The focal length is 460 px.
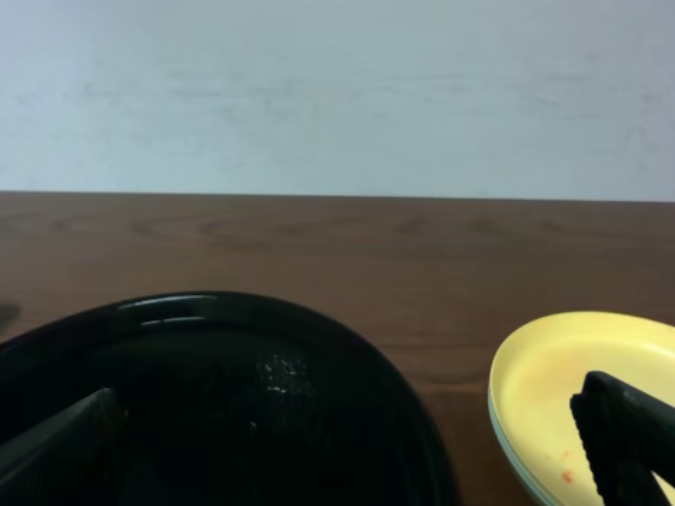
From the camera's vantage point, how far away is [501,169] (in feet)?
1.905

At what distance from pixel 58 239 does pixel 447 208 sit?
1.555 ft

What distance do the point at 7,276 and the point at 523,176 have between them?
60.3 centimetres

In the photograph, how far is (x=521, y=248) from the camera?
1.616 ft

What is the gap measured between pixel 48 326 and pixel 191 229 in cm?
21.7

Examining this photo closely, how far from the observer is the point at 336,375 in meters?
0.325

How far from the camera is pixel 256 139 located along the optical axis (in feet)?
1.928

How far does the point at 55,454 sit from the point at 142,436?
244mm

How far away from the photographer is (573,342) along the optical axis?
1.115ft

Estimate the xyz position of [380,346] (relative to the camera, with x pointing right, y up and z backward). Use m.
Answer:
(0.034, -0.074, -0.363)

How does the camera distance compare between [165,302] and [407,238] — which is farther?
[407,238]

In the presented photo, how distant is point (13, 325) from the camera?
39.7cm

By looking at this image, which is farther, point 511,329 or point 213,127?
point 213,127

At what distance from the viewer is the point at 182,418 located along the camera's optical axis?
30.2 cm

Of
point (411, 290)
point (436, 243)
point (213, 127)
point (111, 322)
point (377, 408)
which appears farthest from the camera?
point (213, 127)

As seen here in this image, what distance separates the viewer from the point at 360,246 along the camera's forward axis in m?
0.503

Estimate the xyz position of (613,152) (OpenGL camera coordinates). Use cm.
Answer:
(34.3, 12.5, -56.1)
